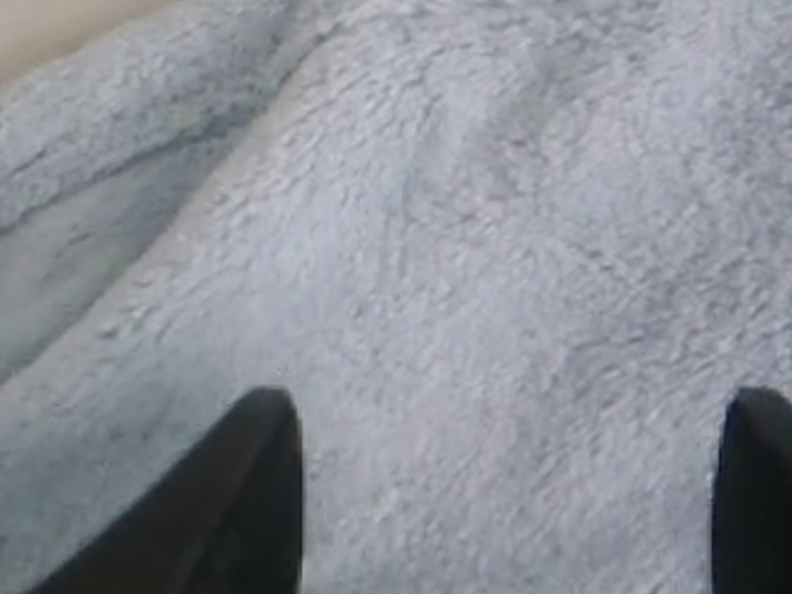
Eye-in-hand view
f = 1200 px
From the fingertips, how far forward (along the gripper axis) is the towel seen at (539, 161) (cm)? Reply in plain English.
Answer:
6.6 cm more.
How far do I need to slide sideways to line up with the towel (cm)? Reply in plain English.
Answer:
Looks like 0.5 cm to the right.
How far is the towel from the tool's pointing line, up or down, in the wrist camera image (cm)? Reply in plain English.
Answer:
A correction of 0.9 cm up.
